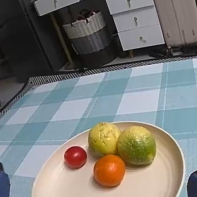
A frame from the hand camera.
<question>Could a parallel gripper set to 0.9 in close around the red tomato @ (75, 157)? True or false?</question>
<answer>false</answer>
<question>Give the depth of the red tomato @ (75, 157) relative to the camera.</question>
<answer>0.340 m</answer>
